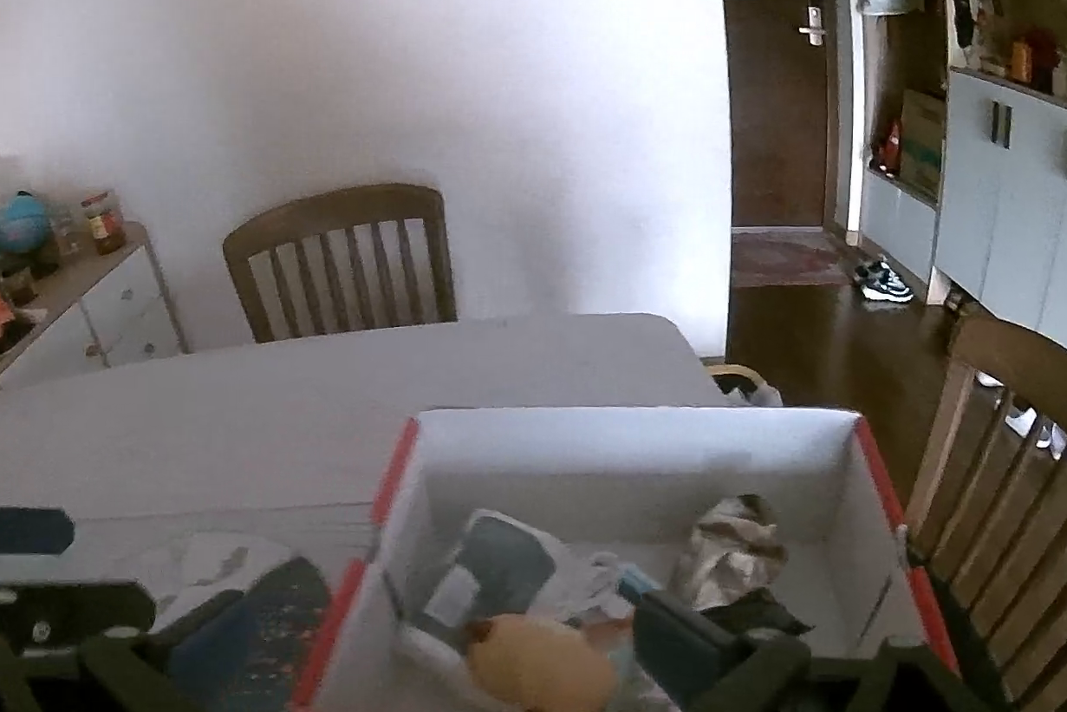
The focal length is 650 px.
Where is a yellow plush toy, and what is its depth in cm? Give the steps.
Position in the image: (539, 667)
Opposite edges: (515, 704), (564, 625)
Apparent size = sqrt((564 - 515)^2 + (704 - 625)^2) = 93 px
Real size ≈ 4.4 cm
Distance from the camera = focal length * real size / apparent size = 650 * 4.4 / 93 = 30.8 cm
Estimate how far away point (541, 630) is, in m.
0.298
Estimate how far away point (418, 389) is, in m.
0.626
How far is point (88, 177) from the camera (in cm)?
123.3
